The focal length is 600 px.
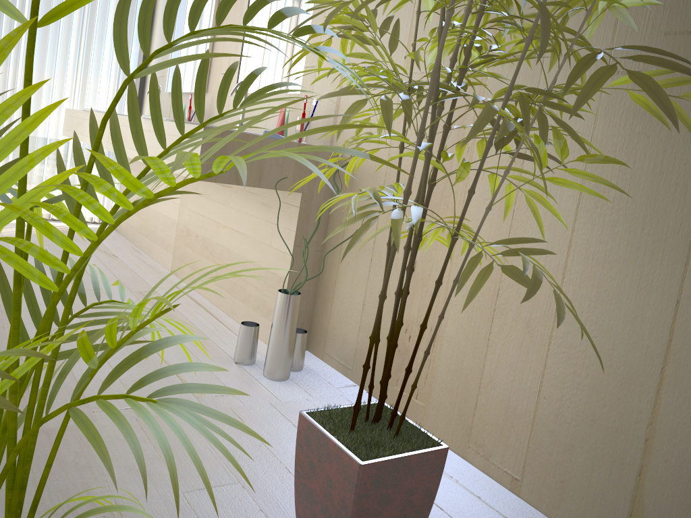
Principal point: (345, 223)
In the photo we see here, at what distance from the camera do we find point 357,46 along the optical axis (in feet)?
7.11

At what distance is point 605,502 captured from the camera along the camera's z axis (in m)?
1.29

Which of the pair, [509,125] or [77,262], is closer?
[77,262]

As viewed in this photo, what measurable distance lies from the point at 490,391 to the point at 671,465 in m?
0.46

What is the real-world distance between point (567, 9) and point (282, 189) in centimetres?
116

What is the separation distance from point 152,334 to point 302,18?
1875 mm

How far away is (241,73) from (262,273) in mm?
1142

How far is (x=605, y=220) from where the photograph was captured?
1.34 metres

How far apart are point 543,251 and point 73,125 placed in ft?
10.9

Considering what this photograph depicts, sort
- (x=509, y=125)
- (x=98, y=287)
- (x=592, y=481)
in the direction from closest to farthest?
(x=509, y=125) < (x=98, y=287) < (x=592, y=481)

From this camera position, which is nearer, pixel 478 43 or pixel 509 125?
pixel 509 125

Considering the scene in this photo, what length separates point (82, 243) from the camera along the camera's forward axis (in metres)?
3.56

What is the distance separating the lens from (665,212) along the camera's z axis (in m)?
1.23

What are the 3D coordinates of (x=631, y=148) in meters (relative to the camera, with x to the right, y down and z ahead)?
(0.62, -0.16, 1.30)

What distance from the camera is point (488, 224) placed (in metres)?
1.61

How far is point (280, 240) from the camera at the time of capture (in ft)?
7.39

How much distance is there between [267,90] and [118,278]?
2311mm

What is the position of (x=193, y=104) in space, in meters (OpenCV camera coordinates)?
(-0.88, -0.69, 3.47)

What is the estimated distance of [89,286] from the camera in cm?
266

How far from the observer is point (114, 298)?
2.55 meters

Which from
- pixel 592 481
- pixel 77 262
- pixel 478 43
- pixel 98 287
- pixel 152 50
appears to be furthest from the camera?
pixel 152 50

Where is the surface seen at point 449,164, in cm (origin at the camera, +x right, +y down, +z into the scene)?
(30, -17, 175)
